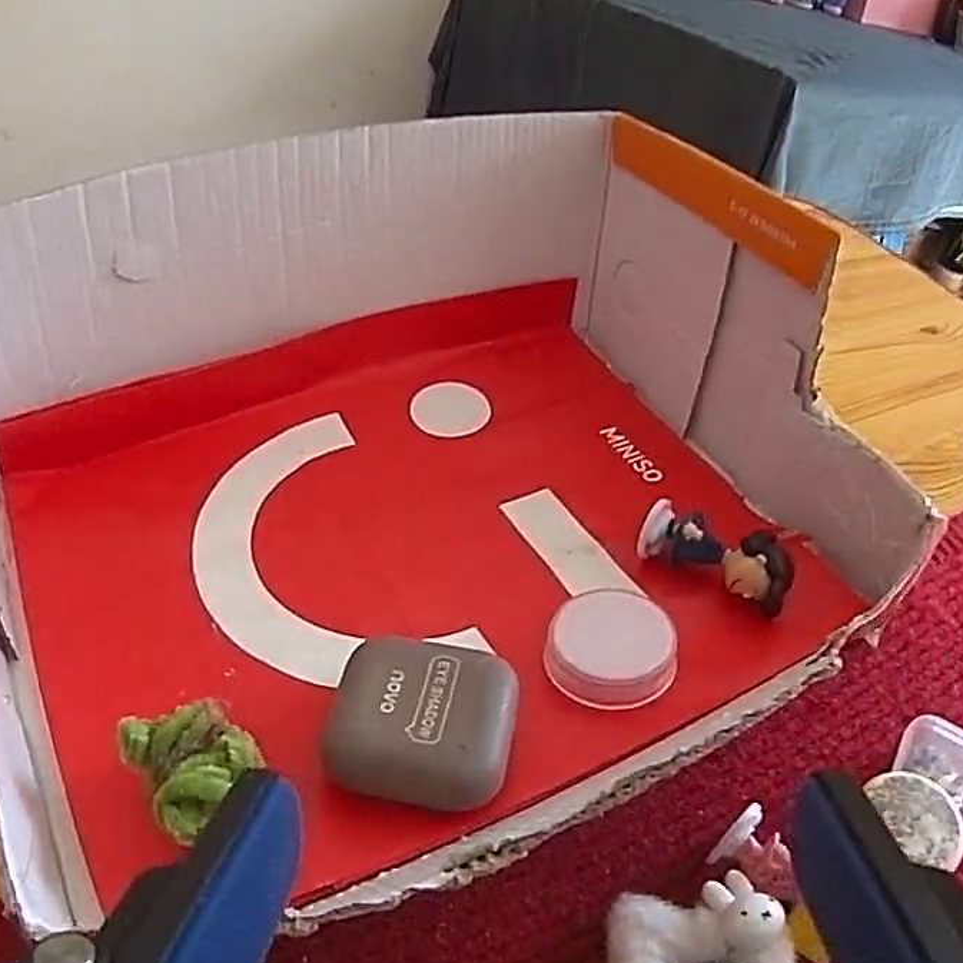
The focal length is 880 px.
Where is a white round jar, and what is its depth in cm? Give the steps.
Pixel: (607, 647)
Edge pixels: (544, 642), (676, 657)
Span in the image = √((676 - 544)² + (657 - 642)²) = 133 px
Physical span ≈ 4.0 cm
Depth = focal length · physical span / span in the image = 880 · 4.0 / 133 = 26.5 cm
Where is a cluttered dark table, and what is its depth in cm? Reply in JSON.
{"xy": [830, 92], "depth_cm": 77.4}
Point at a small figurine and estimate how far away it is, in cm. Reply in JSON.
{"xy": [734, 564], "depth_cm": 28.3}
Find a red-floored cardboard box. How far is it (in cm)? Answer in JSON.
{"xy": [253, 252], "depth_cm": 30.1}
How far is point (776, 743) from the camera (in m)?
0.263
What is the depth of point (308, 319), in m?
0.332
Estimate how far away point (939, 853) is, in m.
0.206
